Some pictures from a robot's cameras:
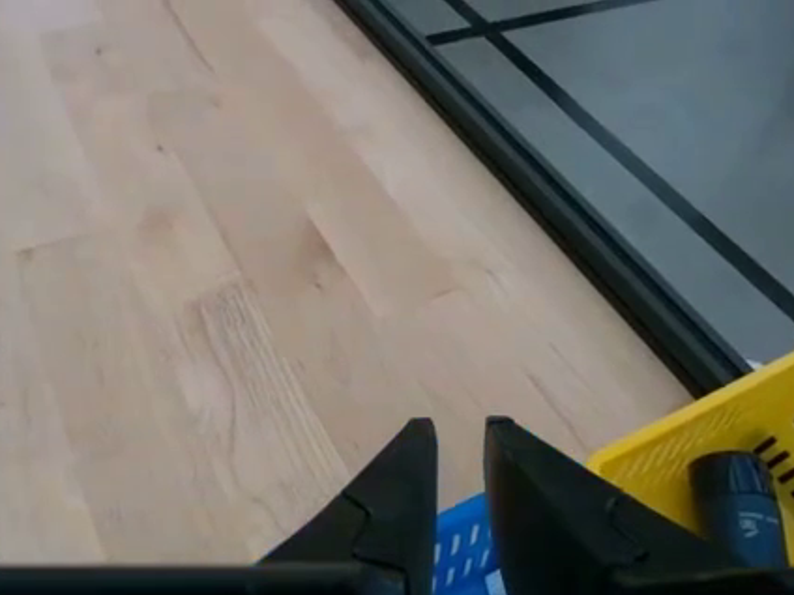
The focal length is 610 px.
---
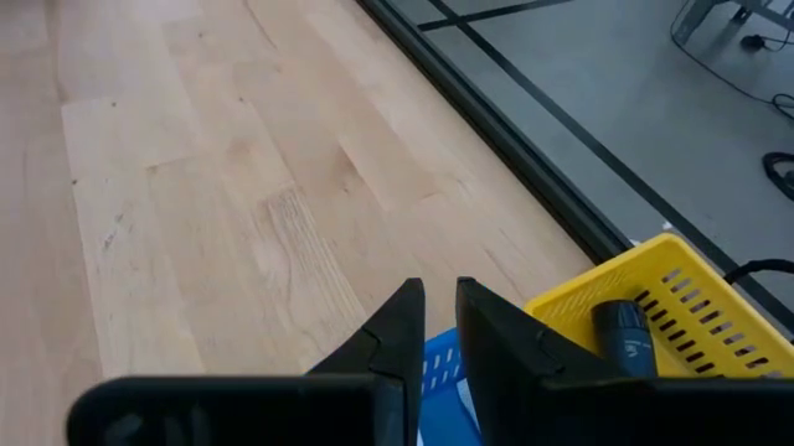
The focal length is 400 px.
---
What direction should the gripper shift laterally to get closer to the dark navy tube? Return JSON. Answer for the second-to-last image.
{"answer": "right"}
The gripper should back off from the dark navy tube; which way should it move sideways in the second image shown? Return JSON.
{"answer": "left"}
